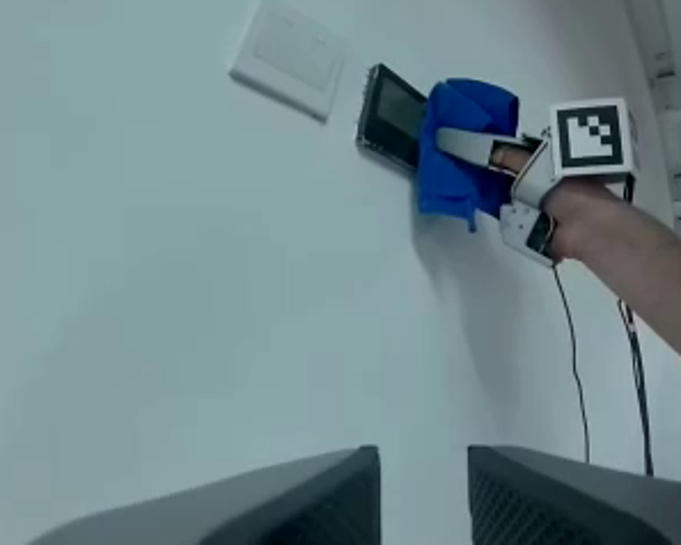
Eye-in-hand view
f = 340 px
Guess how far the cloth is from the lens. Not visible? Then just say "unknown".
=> 30 cm.
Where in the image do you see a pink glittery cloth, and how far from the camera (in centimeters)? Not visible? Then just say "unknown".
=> unknown
